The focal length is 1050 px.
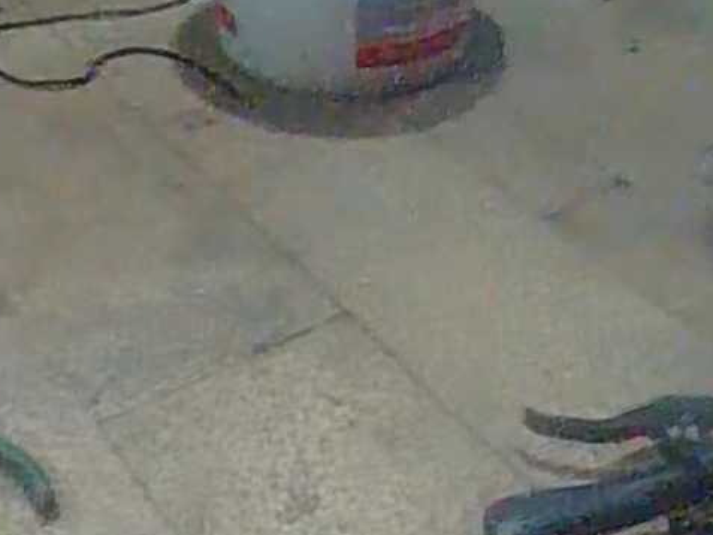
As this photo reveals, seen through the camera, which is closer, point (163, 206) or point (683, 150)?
point (163, 206)

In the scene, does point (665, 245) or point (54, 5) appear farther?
point (54, 5)

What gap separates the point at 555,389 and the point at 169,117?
0.450m

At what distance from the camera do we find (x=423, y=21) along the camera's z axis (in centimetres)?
104.3

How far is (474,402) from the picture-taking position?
0.697 meters

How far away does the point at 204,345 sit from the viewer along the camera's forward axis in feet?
2.377

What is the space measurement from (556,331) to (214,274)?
26.0 centimetres

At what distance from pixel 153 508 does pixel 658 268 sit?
445 millimetres

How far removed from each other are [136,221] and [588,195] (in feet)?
1.264

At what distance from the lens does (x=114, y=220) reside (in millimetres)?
843

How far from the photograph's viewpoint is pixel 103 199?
85.9 centimetres

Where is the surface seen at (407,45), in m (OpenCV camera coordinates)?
(0.051, -0.222, 1.058)

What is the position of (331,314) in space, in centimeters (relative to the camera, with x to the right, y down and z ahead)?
(-1.9, 3.4, 76.4)

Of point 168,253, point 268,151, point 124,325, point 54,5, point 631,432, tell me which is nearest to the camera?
point 631,432

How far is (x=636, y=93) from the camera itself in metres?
1.036

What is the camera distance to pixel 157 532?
0.607 meters

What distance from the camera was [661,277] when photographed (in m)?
0.827

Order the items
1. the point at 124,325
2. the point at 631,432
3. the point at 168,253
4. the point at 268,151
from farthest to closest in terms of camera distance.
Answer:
the point at 268,151, the point at 168,253, the point at 124,325, the point at 631,432

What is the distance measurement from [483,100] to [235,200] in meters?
0.287

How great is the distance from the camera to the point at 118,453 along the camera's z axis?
653 millimetres

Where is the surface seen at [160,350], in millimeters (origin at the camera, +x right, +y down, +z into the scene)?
(-135, 57, 718)

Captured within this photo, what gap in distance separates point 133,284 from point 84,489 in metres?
0.193

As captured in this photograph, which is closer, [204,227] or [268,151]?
[204,227]
